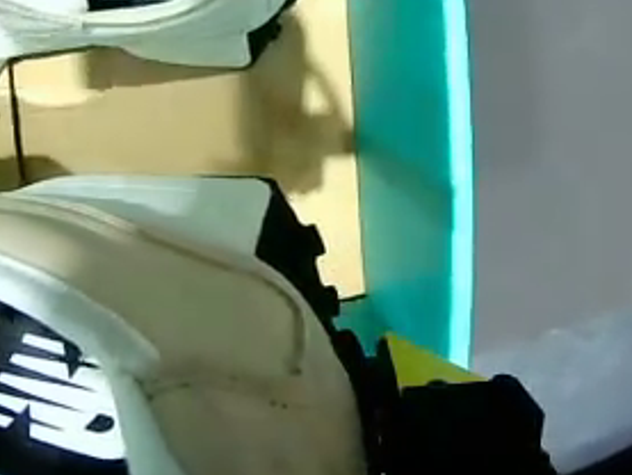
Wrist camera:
estimated depth of the point at (190, 156) = 0.275 m
depth of the point at (484, 14) = 0.282 m
the point at (585, 21) distance from lens = 0.294 m
camera-to-point at (195, 126) distance = 0.270 m
farther-by the point at (598, 446) vs the point at (466, 336) = 1.447 m
